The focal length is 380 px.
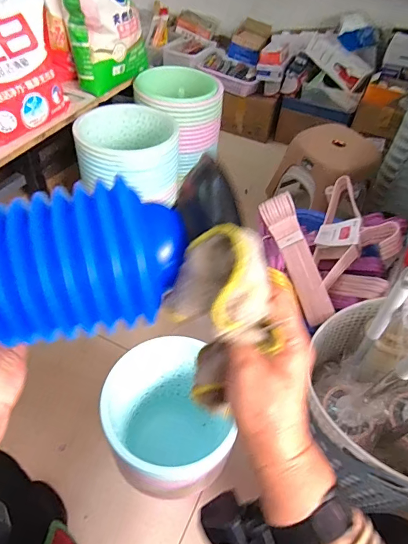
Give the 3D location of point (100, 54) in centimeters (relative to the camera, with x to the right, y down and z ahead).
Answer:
(-26.8, -56.3, 98.5)

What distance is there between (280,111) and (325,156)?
2.005ft

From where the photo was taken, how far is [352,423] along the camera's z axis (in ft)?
2.156

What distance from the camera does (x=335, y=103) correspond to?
5.366 feet

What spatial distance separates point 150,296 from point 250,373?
92 millimetres

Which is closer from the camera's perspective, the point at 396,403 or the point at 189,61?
the point at 396,403

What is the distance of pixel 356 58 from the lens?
5.083ft

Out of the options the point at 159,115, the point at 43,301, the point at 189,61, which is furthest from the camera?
the point at 189,61

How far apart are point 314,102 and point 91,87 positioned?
1.046m

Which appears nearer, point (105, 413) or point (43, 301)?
point (43, 301)

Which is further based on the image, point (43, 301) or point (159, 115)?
point (159, 115)

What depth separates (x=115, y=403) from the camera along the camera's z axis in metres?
0.652

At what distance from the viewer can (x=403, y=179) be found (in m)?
1.313

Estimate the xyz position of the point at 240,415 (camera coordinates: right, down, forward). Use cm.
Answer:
(2.7, 10.3, 27.4)

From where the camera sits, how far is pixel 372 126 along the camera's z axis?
163.0cm

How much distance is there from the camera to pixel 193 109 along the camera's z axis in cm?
109.6

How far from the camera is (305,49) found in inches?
65.72

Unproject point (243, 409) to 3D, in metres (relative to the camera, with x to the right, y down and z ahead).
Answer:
(0.028, 0.098, 0.272)

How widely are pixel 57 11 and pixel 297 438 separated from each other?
1.125 m

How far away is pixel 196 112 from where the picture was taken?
1.095 meters

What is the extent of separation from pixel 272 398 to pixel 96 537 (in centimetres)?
73.6

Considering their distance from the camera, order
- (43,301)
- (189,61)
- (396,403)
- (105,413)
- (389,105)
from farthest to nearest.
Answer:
(189,61), (389,105), (396,403), (105,413), (43,301)

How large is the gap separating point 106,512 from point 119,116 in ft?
3.213
